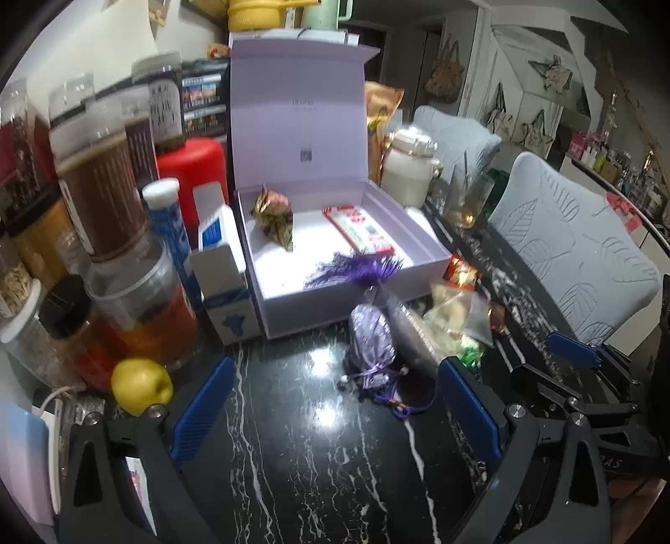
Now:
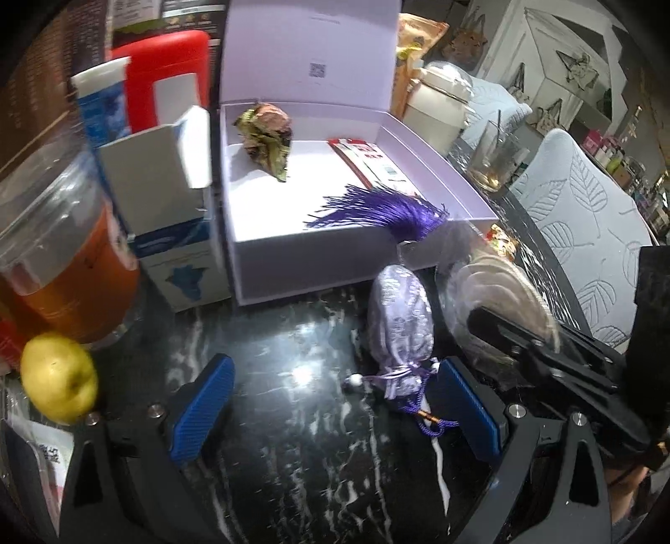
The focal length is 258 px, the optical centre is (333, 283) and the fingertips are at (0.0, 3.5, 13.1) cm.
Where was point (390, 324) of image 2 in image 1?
[359, 341]
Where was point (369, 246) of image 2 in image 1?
[348, 294]
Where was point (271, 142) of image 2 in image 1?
[278, 222]
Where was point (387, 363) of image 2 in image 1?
[363, 366]
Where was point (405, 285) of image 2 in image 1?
[367, 316]
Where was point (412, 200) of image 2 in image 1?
[373, 260]
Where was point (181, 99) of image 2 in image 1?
[212, 200]
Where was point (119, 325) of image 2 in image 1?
[187, 353]
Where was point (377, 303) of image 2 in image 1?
[351, 329]
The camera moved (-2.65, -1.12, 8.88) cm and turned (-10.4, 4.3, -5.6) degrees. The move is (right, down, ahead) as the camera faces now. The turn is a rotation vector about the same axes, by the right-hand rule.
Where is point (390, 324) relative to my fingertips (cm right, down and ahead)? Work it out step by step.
In image 1: (359, 341)
Lens distortion: small
Corrected for the turn = (359, 341) rotated by (10.4, -4.3, 5.6) degrees = (336, 294)
Disparity in x = 336 − 390 = -54 px
Pixels from centre = 336 − 333 = 3 px
Depth = (focal length × move right − pixels from centre × move ahead) / disparity = (258 × (-2.65) − 3 × 8.88) / (-54) = (-683.7 − 26.64) / (-54) = -710.34 / (-54) = 13.2 cm
Right of the camera = (x − centre x) × depth / focal length = (390 − 333) × 13.2 / 258 = 2.9 cm
Down from the camera = (y − centre y) × depth / focal length = (324 − 283) × 13.2 / 258 = 2.1 cm
Offset = (right, down, depth) − fingertips = (2.9, 2.1, 13.2) − (0.0, 3.5, 13.1) = (2.9, -1.4, 0.1) cm
If I closed now, would that point be between the fingertips? maybe
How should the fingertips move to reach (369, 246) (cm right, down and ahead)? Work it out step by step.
In image 1: (348, 294)
Lens distortion: small
Corrected for the turn = (348, 294) rotated by (10.4, -4.3, 5.6) degrees = (330, 247)
Disparity in x = 330 − 369 = -39 px
Pixels from centre = 330 − 333 = -3 px
Depth = (focal length × move right − pixels from centre × move ahead) / disparity = (258 × (-2.65) − (-3) × 8.88) / (-39) = (-683.7 − (-26.64)) / (-39) = -657.06 / (-39) = 16.8 cm
Right of the camera = (x − centre x) × depth / focal length = (369 − 333) × 16.8 / 258 = 2.3 cm
Down from the camera = (y − centre y) × depth / focal length = (246 − 283) × 16.8 / 258 = -2.4 cm
Offset = (right, down, depth) − fingertips = (2.3, -2.4, 16.8) − (0.0, 3.5, 13.1) = (2.3, -5.9, 3.7) cm
If I closed now, would that point be between the fingertips? no
